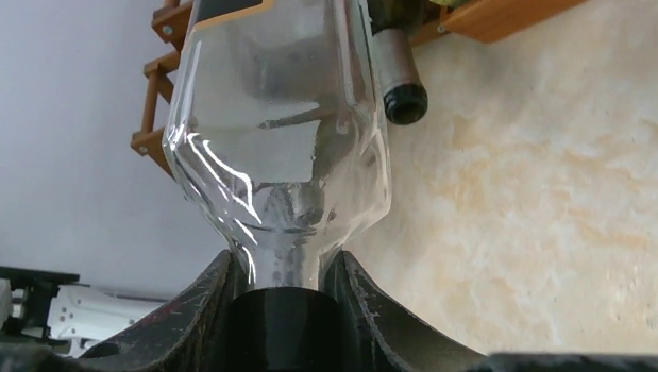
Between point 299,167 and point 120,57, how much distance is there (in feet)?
1.942

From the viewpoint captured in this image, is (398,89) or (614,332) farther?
(398,89)

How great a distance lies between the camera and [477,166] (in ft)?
1.144

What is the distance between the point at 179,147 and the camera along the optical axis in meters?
0.127

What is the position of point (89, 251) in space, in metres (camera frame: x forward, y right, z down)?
(0.750, -0.405, 0.111)

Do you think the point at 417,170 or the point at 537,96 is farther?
the point at 417,170

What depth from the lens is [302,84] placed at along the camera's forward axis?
0.427 ft

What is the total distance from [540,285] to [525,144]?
3.63 inches

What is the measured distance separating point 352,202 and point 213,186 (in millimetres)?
39

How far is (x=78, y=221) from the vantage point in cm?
71.7

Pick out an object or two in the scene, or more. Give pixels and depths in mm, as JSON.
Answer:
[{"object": "bottle", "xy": [281, 98], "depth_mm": 128}, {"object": "rack", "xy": [157, 75], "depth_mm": 525}]

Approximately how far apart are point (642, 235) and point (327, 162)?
0.634 feet

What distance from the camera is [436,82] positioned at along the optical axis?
0.416 m

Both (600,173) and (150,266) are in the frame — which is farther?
(150,266)

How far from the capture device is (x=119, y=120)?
65.8 centimetres

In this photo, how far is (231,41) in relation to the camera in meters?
0.143

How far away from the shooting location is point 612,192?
0.253 m

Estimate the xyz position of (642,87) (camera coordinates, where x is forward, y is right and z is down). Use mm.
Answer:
(249, 163, -51)
